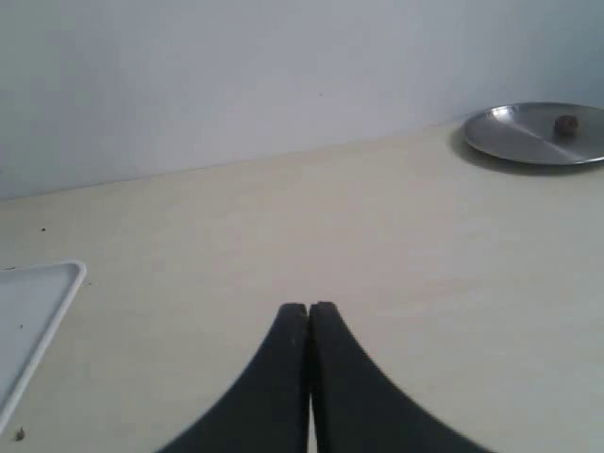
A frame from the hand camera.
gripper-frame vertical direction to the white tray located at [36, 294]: Down.
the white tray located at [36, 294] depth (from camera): 45.3 centimeters.
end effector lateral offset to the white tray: Left 25.3 centimeters.
